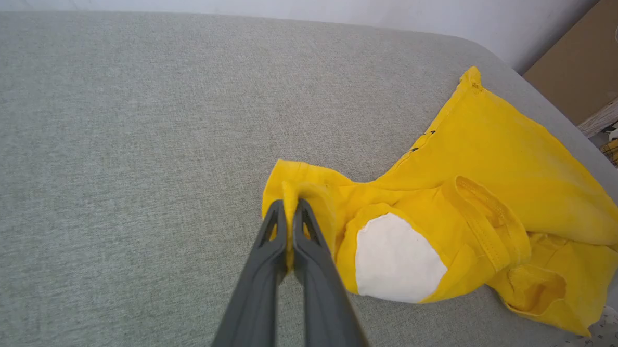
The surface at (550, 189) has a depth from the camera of 243 millimeters.
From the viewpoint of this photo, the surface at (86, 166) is 163 millimeters away.
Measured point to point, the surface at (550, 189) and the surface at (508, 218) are 102 millimeters apart.
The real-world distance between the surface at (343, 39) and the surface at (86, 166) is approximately 322 millimeters.
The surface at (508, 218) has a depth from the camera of 188 millimeters.
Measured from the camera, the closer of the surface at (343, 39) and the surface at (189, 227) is the surface at (189, 227).
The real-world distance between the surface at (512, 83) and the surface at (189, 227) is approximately 487 millimeters.
